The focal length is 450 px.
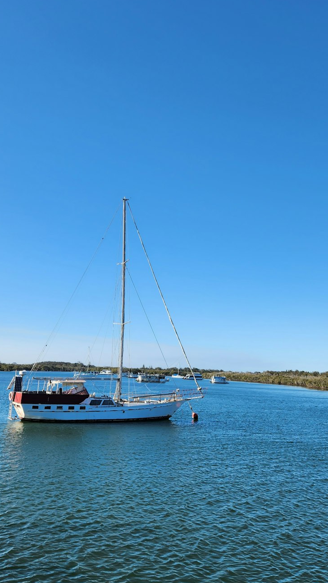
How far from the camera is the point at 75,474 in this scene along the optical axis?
110 feet

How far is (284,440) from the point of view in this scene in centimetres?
5506

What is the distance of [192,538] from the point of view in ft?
72.2

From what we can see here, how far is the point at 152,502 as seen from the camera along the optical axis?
2731cm

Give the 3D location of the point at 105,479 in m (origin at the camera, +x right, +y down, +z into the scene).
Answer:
(-4.11, 13.26, 32.45)

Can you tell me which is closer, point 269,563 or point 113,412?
point 269,563

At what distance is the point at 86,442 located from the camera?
158ft

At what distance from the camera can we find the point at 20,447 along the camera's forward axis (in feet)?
143

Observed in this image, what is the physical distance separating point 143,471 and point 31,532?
14.7 meters

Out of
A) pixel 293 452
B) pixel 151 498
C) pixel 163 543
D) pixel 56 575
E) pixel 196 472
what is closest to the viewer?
pixel 56 575

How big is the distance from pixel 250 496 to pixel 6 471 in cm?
1723

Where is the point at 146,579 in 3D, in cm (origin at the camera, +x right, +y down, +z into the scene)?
(-69, 1089, 1774)

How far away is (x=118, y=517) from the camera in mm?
24346

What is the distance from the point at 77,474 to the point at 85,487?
4023mm

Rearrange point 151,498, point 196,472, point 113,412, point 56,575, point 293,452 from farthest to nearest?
1. point 113,412
2. point 293,452
3. point 196,472
4. point 151,498
5. point 56,575

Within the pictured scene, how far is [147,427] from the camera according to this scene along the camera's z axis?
6103 cm

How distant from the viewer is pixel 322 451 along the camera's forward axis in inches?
1906

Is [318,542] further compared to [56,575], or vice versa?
[318,542]

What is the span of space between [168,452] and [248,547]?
23.1 metres

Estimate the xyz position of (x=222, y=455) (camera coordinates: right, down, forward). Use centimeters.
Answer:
(549, 1553, 4352)

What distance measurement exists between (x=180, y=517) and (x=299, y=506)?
776 centimetres

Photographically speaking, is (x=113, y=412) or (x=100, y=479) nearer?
(x=100, y=479)

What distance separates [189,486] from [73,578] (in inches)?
589
